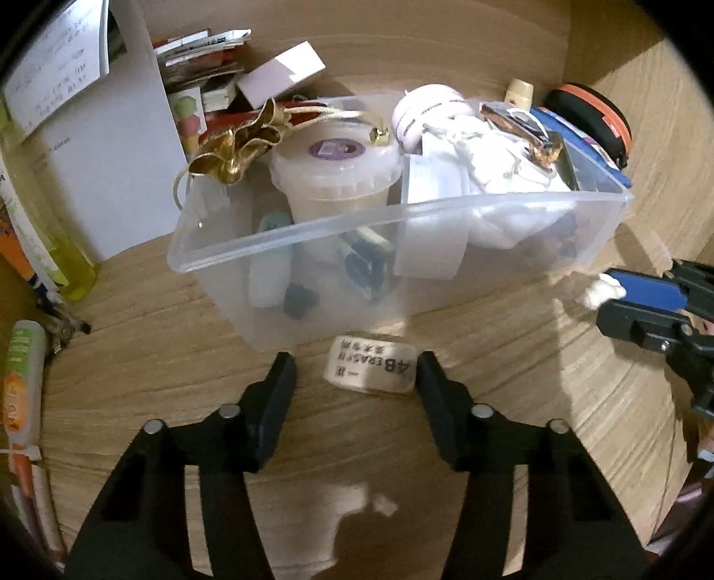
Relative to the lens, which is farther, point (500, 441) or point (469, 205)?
point (469, 205)

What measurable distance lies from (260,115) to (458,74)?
0.322 meters

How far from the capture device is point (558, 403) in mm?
107

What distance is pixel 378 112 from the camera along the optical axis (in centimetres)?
18.8

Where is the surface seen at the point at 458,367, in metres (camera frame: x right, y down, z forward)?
(0.050, 0.038, 0.125)

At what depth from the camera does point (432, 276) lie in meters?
0.116

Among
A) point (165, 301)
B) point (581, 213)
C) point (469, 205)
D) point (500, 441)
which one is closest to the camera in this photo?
point (500, 441)

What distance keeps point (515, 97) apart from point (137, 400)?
1.629 ft

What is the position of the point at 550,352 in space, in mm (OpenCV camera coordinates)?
(111, 36, 126)

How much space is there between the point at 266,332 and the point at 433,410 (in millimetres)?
77

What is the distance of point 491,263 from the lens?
123 mm

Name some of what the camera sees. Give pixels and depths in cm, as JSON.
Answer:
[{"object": "white eraser", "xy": [370, 370], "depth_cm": 11.7}]

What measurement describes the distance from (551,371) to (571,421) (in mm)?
32

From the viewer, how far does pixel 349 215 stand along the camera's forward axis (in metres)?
0.078

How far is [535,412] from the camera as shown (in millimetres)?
106

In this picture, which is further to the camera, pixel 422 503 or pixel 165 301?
pixel 165 301

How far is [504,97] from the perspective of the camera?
0.296 meters

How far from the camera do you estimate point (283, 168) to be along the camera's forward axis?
0.376 feet
